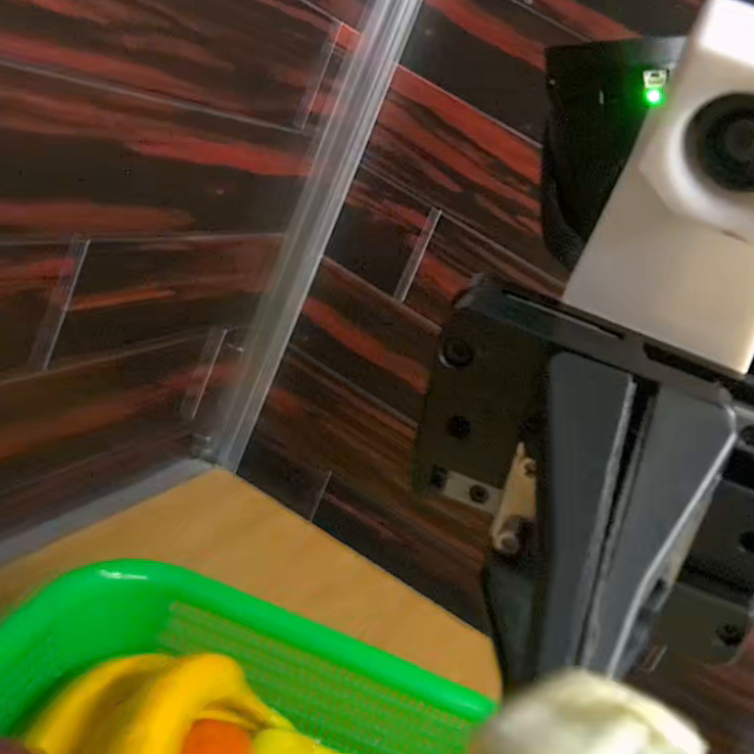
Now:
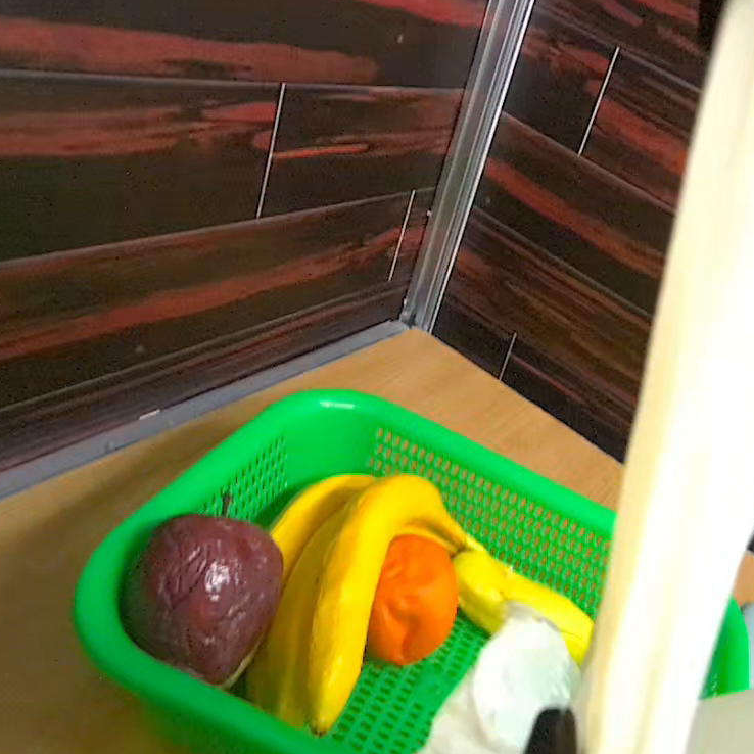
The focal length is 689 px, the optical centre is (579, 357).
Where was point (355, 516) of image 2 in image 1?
[143, 711]
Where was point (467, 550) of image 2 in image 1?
[269, 727]
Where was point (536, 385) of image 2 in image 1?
[350, 523]
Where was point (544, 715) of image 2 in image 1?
out of view
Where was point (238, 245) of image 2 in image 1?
[15, 398]
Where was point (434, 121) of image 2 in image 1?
[250, 263]
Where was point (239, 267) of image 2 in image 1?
[13, 421]
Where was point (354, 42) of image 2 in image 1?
[169, 197]
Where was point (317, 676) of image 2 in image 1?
out of view
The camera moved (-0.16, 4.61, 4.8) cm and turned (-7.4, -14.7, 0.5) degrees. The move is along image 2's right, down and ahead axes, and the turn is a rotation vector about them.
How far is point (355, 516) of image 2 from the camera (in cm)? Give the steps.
Match in image 1: (143, 711)
Lens distortion: small, but non-square pixels can throw off triangulation
Estimated depth ≈ 42.1 cm
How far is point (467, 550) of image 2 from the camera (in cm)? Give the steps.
Match in image 1: (269, 727)
Lens distortion: small, but non-square pixels can throw off triangulation
Estimated depth ≈ 51.2 cm
